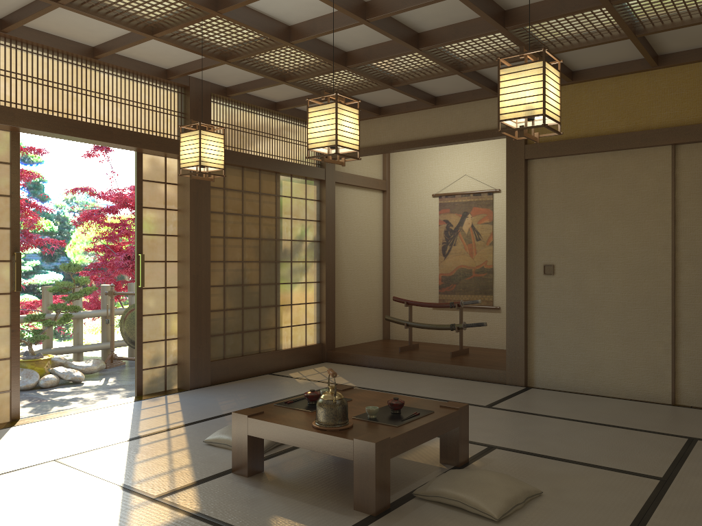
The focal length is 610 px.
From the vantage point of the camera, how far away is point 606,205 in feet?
18.2

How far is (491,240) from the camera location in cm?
764

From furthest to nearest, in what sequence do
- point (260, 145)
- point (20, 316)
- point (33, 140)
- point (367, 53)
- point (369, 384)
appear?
point (33, 140), point (20, 316), point (260, 145), point (369, 384), point (367, 53)

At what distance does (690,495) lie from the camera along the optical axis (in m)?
3.15

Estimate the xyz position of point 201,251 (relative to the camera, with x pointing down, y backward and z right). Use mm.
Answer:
(-110, -5902, -1448)

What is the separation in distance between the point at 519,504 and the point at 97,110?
4425 millimetres

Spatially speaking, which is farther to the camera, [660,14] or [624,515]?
[660,14]

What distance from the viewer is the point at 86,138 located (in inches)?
195

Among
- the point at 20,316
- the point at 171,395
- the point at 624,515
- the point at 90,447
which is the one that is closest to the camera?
the point at 624,515

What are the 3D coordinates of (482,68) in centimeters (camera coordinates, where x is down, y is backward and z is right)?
(-170, -529, 114)

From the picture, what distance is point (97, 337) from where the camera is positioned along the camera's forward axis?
37.7 ft

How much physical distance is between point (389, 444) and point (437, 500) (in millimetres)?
382

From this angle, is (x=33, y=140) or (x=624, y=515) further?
(x=33, y=140)

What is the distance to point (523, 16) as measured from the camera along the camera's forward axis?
431 cm

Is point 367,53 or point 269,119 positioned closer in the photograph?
point 367,53

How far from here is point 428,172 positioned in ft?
26.9

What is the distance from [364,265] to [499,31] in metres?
4.23

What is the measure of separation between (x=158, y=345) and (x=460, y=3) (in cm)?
396

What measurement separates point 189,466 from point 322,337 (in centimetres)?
392

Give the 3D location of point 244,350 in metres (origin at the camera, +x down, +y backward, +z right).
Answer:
(0.93, -6.48, -1.14)

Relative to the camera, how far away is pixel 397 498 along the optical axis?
3.11 meters

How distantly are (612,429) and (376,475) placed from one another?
2322 mm

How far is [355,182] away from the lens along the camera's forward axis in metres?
7.92
